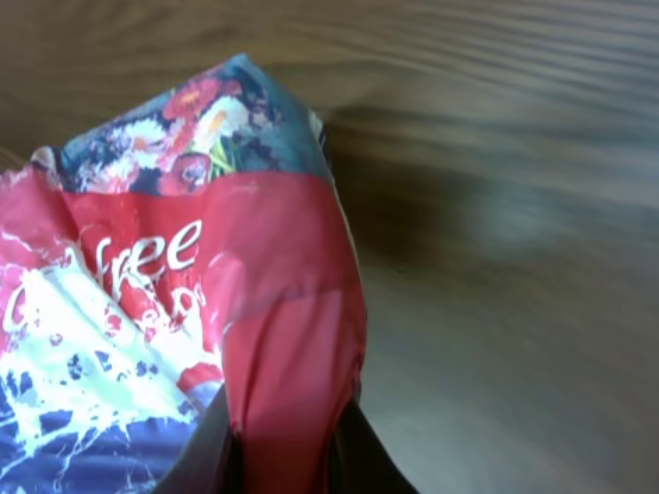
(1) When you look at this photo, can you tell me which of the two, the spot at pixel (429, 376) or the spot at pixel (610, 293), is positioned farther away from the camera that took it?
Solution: The spot at pixel (429, 376).
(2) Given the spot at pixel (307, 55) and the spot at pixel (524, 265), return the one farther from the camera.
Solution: The spot at pixel (307, 55).
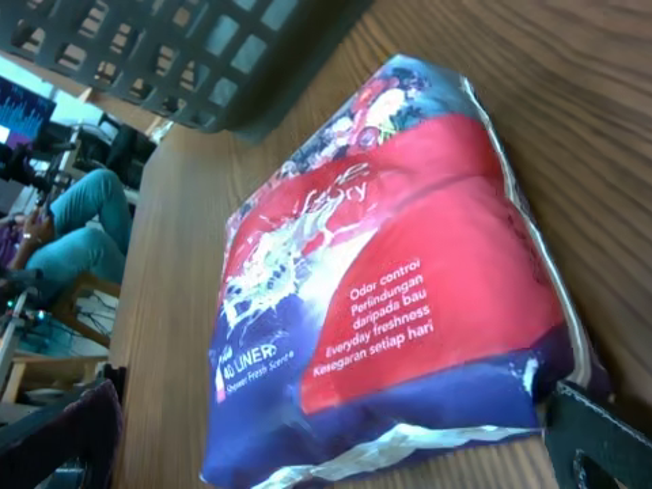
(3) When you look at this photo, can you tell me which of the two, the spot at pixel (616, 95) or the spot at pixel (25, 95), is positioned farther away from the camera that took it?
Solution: The spot at pixel (25, 95).
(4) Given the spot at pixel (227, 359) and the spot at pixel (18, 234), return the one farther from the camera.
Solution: The spot at pixel (18, 234).
